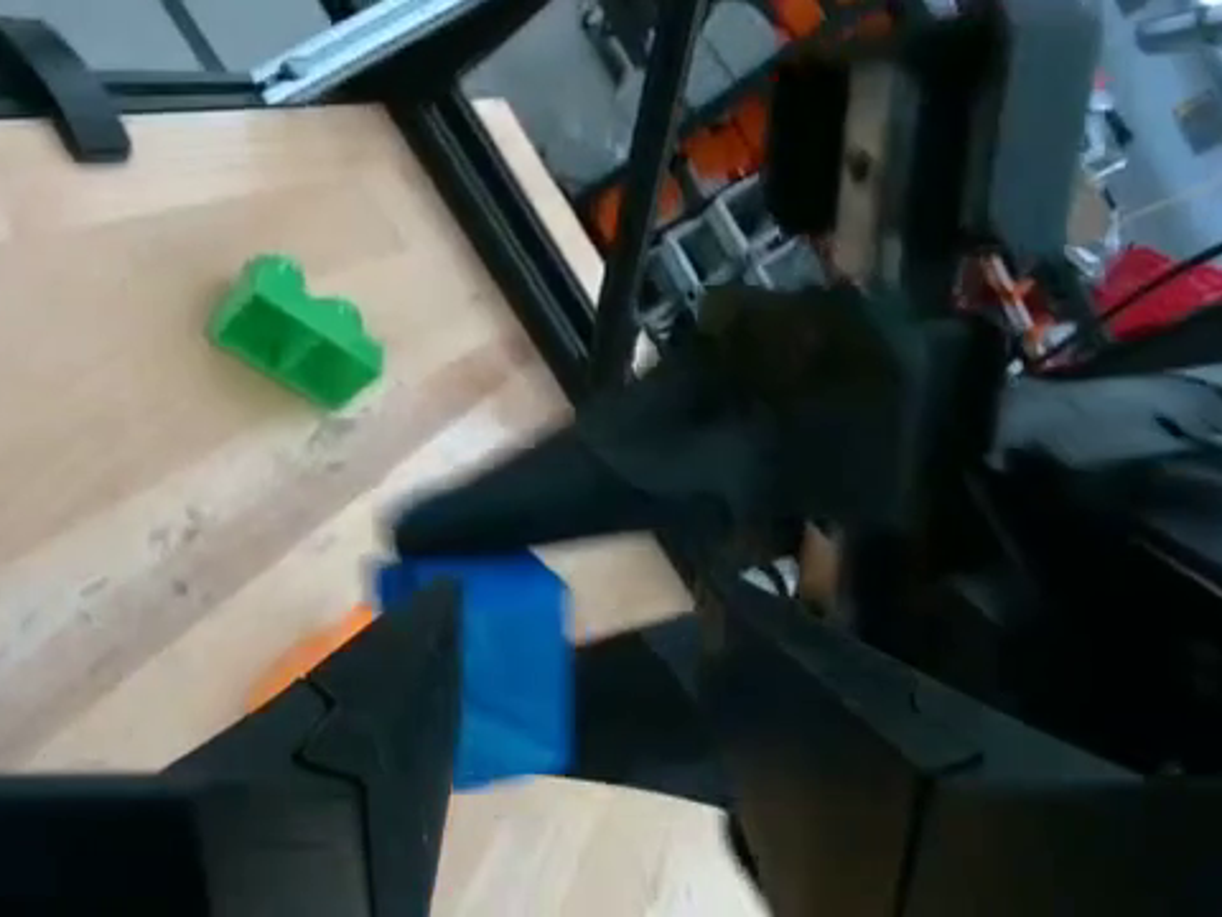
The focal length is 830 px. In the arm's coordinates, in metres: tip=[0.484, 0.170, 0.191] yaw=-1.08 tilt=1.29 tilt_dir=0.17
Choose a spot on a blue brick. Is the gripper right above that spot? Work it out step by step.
Blue brick: pixel (490, 661)
Spot straight below the gripper: (519, 633)
Gap right in the image ≈ 0.000 m
Gap up in the image ≈ -0.001 m
Image right, in the arm's axes = (cos(yaw), sin(yaw)) = (cos(-1.08), sin(-1.08)) = (0.471, -0.882)
Image up, in the arm's axes = (-sin(yaw), cos(yaw)) = (0.882, 0.471)
Move = gap right × image right + gap up × image up = 0.000 × (0.471, -0.882) + (-0.001) × (0.882, 0.471) = (-0.001, 0.000) m
New position = tip + move = (0.484, 0.170) + (-0.001, 0.000) = (0.483, 0.170) m
Distance to move = √((-0.001)² + 0.000²) = 0.001 m
Lined up (within 0.02 m)? 0.001 < 0.02, so yes
